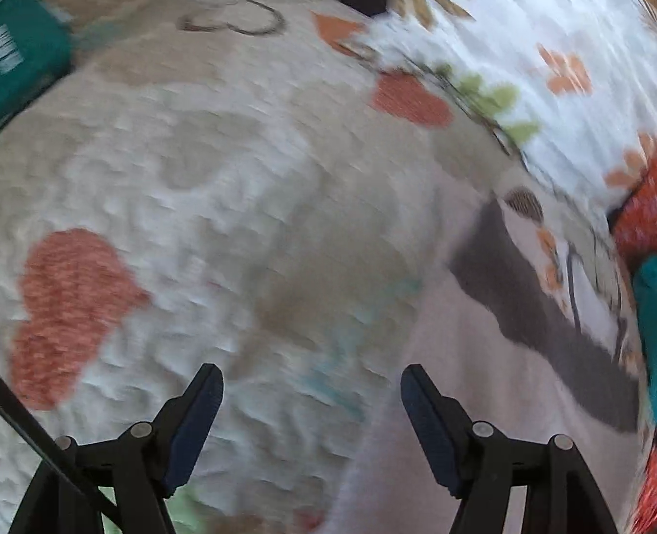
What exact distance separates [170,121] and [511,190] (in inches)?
11.74

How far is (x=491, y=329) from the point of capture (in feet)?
0.602

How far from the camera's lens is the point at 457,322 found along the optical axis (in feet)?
0.578

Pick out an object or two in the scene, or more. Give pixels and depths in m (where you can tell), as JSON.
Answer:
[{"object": "pale pink garment", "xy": [464, 401]}, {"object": "quilted bedspread", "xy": [219, 195], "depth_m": 0.148}, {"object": "pale pink-and-grey cotton garment", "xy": [488, 381], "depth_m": 0.166}]

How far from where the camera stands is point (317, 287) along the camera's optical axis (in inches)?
6.02

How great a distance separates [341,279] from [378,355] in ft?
0.147

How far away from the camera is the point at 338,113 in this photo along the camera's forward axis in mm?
209

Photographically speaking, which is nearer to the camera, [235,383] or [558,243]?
[235,383]

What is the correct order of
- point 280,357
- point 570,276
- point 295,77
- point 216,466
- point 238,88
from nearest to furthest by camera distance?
point 216,466
point 280,357
point 238,88
point 295,77
point 570,276

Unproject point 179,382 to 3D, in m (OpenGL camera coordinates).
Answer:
(-0.062, -0.048, -0.108)

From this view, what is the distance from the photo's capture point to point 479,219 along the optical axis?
0.722 feet

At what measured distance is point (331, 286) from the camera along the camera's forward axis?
156mm

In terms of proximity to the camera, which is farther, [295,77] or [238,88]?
[295,77]

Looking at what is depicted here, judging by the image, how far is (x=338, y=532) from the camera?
100mm

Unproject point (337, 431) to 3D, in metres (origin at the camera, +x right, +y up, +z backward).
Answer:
(0.005, -0.076, -0.125)

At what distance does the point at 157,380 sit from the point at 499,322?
8.34 inches

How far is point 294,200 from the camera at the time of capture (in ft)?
0.543

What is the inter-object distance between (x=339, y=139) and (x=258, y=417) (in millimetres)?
178
